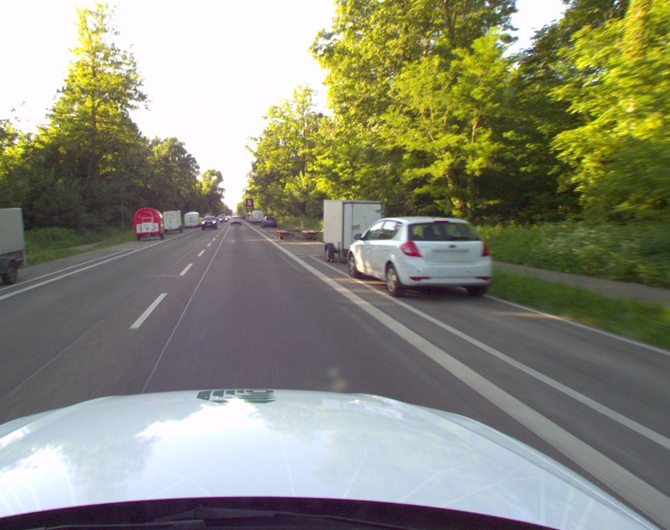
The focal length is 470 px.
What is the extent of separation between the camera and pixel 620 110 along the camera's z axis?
17.9m

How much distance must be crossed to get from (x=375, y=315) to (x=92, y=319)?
14.3ft

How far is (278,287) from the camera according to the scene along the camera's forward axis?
10.2m

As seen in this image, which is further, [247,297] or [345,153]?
[345,153]

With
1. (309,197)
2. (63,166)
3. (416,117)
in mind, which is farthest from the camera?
(309,197)

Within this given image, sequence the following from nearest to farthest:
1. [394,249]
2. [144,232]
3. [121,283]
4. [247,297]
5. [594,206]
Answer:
[247,297] < [394,249] < [121,283] < [594,206] < [144,232]

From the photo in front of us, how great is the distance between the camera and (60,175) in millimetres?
40207

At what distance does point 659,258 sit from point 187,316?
9.88m

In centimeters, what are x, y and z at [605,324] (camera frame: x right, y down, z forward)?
(359, 75, 768)

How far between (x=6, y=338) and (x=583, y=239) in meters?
13.9

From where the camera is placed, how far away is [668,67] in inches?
445

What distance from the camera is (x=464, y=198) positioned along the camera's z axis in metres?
27.5

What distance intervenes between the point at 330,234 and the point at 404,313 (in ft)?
29.5

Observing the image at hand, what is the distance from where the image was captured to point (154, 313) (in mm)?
7155

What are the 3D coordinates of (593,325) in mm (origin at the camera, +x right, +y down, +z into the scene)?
(3534, 788, 7888)

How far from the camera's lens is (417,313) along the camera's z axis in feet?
25.3

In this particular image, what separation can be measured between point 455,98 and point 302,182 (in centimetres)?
4005

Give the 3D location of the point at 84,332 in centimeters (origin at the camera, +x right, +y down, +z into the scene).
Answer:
(-340, 94, 590)

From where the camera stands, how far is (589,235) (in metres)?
14.1

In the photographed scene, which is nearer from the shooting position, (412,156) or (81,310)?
(81,310)

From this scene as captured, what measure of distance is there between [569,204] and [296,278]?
21.4 metres

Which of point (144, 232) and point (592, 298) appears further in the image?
point (144, 232)

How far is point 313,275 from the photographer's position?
40.7ft
